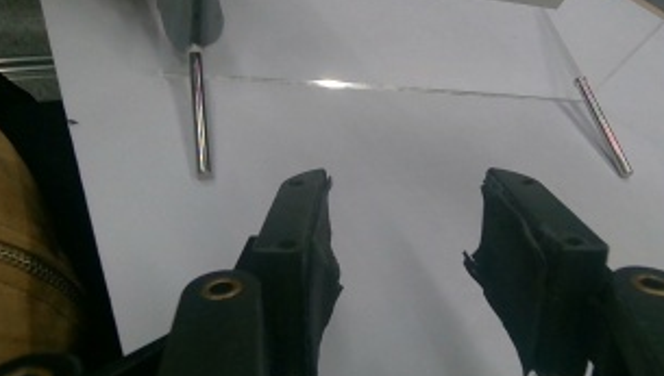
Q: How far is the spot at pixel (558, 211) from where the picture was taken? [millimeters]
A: Around 81 mm.
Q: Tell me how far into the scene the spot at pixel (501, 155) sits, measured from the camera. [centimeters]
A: I'd estimate 22.7 cm.
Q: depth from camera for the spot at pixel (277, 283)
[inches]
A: Looks like 2.9 in.
